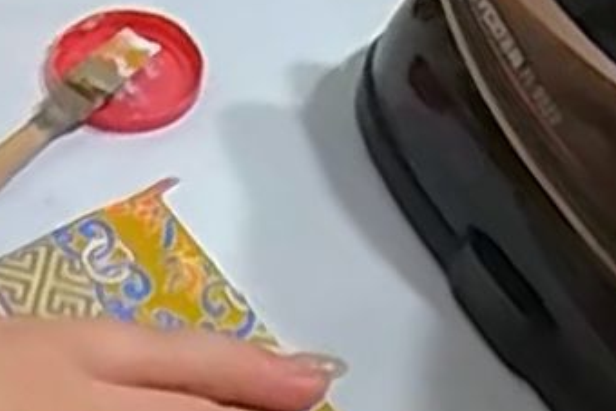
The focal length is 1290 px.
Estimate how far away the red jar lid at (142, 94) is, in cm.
61.1
